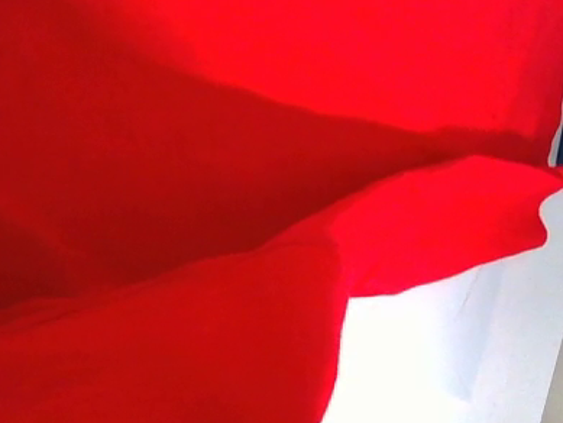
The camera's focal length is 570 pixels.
distance camera point (500, 5)
In inches, please. No need to be exact. Just the number.
18
please estimate depth for point (58, 142)
In inches, please. No need to be exact. Just the number.
8
In this picture, how far from the camera is point (77, 286) (inches)? No need to be exact. Just the number.
9
